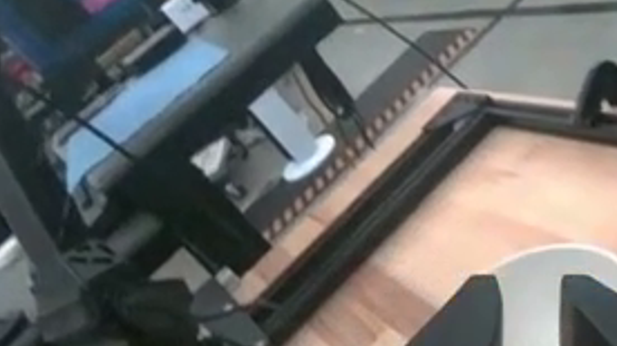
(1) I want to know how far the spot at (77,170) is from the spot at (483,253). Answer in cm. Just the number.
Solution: 71.7
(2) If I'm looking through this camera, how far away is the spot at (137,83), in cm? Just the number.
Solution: 138.0
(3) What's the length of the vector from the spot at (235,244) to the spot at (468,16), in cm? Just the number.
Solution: 285.6
